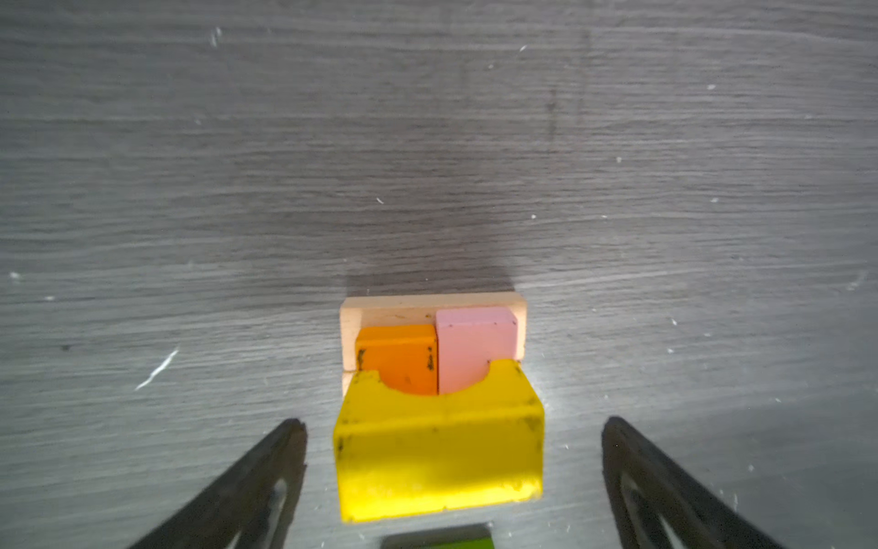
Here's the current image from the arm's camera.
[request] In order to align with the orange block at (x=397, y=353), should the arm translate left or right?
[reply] Left
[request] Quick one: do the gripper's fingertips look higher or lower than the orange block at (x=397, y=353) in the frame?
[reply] Lower
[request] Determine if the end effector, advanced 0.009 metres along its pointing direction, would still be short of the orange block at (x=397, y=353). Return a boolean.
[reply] True
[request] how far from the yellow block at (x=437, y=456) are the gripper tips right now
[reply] Approximately 11 millimetres
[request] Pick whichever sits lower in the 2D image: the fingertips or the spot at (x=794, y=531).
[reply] The spot at (x=794, y=531)
